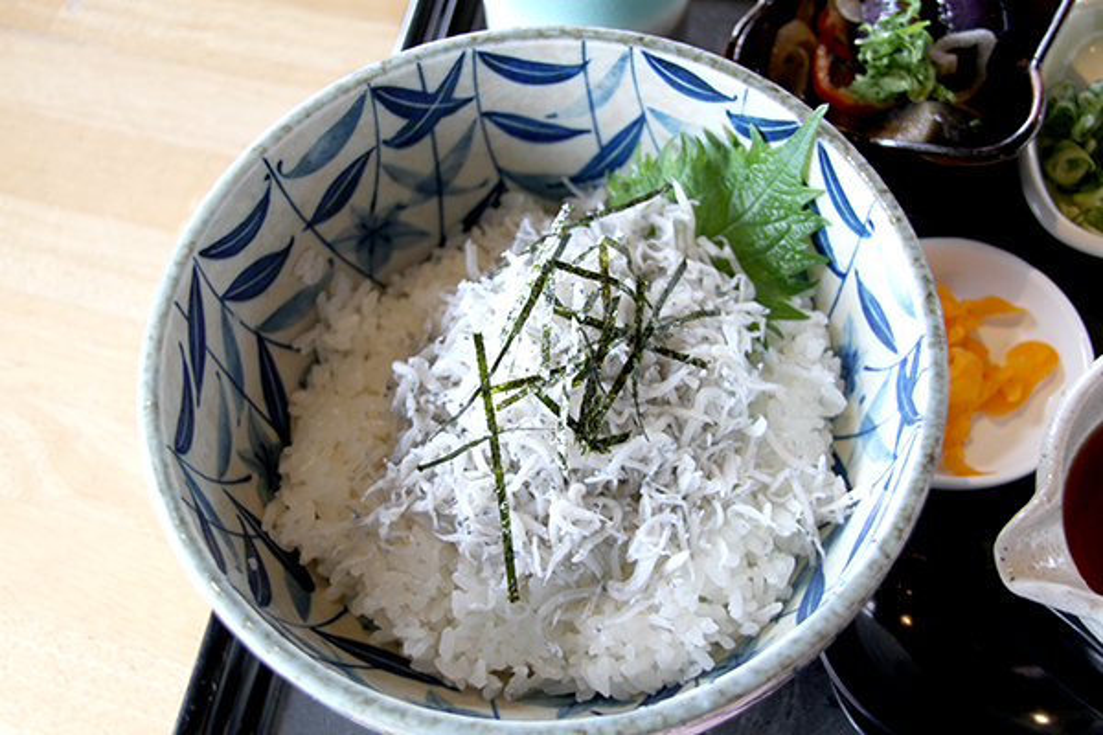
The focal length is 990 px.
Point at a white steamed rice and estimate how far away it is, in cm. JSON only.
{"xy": [574, 524], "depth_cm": 21.2}
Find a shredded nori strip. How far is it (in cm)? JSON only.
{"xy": [497, 465], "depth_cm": 21.1}
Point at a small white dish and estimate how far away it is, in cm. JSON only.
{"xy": [1000, 335], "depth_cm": 29.1}
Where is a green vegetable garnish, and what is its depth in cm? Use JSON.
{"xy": [745, 204], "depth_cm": 24.2}
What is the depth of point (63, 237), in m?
0.286
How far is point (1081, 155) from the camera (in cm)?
29.9
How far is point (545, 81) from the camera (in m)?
0.242
